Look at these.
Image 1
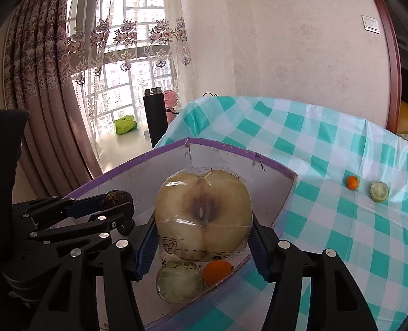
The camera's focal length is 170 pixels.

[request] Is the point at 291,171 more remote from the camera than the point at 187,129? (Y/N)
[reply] N.
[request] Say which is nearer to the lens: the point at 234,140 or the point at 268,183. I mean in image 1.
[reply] The point at 268,183.
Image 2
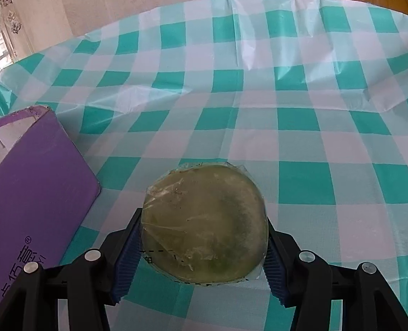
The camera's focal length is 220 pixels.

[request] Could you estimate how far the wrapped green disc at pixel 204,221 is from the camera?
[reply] 4 inches.
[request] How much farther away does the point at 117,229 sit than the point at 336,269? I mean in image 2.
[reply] 5 inches.
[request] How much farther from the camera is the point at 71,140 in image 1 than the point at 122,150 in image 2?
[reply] 9 inches.
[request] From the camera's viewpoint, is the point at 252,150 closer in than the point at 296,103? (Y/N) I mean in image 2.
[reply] Y.
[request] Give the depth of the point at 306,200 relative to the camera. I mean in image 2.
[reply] 7 inches.
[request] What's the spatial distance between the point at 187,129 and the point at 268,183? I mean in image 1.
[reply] 9 inches.
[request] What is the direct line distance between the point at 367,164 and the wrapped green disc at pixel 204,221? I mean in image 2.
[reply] 8 inches.
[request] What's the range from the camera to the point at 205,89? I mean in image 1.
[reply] 38 inches.
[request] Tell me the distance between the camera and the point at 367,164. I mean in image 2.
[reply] 8 inches.
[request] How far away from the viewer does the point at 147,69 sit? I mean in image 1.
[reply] 40 inches.
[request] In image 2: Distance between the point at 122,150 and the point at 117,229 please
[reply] 5 inches.
